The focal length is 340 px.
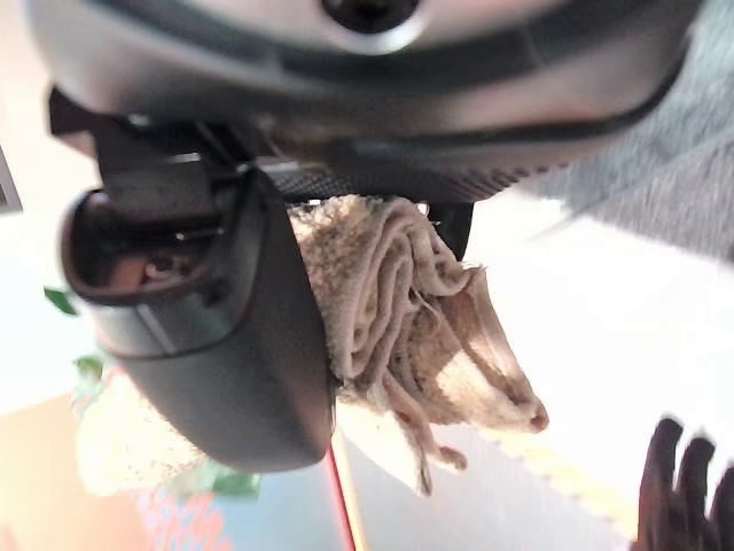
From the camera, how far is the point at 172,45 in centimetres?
4.3

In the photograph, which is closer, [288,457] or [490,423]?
[288,457]

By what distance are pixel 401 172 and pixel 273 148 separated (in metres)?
0.026

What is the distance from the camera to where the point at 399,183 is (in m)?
0.078

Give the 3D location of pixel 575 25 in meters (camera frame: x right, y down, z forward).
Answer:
(0.023, -0.029, 0.039)

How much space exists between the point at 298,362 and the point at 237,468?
0.032m

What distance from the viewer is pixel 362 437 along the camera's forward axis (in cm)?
10.1

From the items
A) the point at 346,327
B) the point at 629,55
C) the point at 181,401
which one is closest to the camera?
the point at 629,55

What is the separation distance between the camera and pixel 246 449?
0.072 m

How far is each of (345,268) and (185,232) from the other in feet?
0.117

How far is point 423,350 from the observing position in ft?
0.361

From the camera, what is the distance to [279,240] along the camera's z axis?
6.2 centimetres

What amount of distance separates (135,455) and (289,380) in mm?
87

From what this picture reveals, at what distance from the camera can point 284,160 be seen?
0.072 metres

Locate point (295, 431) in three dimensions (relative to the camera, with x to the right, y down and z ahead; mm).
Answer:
(-15, 30, 74)

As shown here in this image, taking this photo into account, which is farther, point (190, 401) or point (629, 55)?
point (190, 401)

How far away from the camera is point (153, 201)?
0.051m

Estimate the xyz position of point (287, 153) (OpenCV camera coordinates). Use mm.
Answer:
(-14, -25, 65)

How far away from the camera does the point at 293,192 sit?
3.61 inches

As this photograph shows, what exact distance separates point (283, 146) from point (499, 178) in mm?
44

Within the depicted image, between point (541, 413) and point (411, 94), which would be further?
point (541, 413)

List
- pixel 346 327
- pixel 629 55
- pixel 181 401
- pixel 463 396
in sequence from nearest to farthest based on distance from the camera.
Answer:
1. pixel 629 55
2. pixel 181 401
3. pixel 346 327
4. pixel 463 396

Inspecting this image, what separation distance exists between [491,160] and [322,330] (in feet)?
0.166
